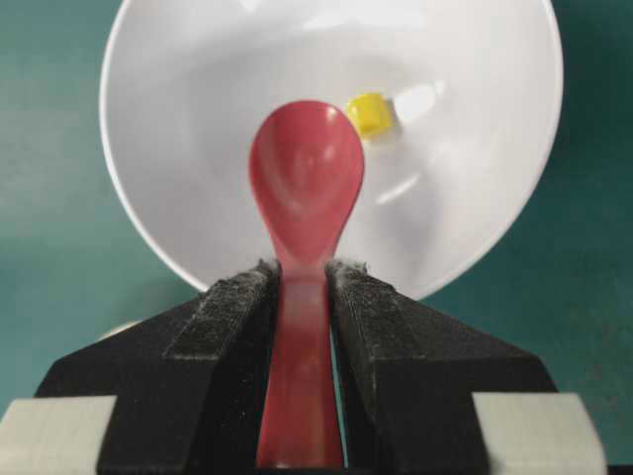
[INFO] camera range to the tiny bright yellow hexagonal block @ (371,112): 23.3cm
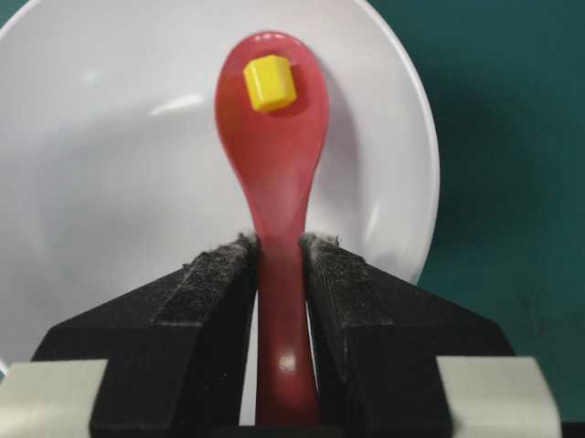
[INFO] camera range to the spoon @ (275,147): 17.2cm
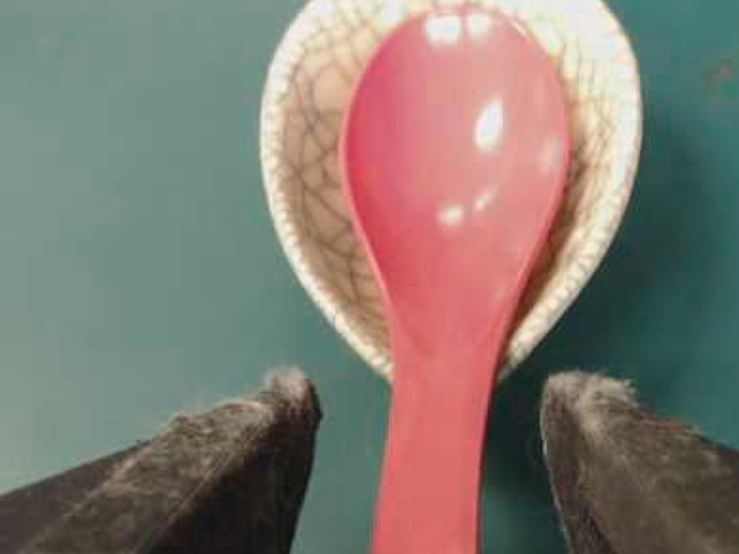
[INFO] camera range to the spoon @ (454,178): 21.1cm
